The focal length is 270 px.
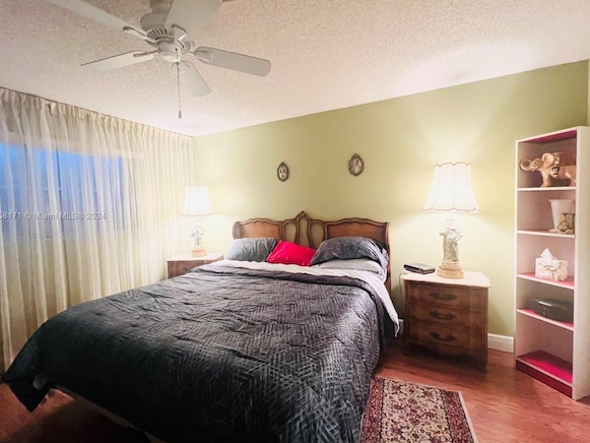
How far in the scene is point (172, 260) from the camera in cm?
328

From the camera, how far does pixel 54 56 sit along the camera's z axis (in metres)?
1.84

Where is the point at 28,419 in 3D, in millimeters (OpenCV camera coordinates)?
(-1699, 1262, 1791)

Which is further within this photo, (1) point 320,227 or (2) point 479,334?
(1) point 320,227

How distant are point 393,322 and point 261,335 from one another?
123 cm

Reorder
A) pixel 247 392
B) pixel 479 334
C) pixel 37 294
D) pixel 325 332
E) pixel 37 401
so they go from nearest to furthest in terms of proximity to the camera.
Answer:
1. pixel 247 392
2. pixel 325 332
3. pixel 37 401
4. pixel 479 334
5. pixel 37 294

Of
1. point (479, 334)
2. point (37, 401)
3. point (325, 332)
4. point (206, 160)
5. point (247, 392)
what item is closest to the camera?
point (247, 392)

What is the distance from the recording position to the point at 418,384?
193 centimetres

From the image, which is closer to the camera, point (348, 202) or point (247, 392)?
point (247, 392)

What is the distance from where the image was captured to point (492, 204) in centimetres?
234

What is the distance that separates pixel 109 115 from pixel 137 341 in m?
2.74

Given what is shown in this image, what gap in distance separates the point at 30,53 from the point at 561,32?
3.42 m

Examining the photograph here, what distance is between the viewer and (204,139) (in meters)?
3.89

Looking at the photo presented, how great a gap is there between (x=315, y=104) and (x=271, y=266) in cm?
174

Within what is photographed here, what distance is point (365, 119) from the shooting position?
9.27 ft

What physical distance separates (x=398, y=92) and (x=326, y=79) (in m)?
0.80

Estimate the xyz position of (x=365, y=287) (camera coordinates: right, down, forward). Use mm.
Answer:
(522, 482, 1993)

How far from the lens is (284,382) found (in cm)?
101

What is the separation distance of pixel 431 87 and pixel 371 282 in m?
1.87

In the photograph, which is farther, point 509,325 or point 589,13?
point 509,325

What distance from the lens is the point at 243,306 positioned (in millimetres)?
1723

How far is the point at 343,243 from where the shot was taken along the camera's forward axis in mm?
2668

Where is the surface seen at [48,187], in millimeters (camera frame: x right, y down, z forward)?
(-2238, -312, 2497)
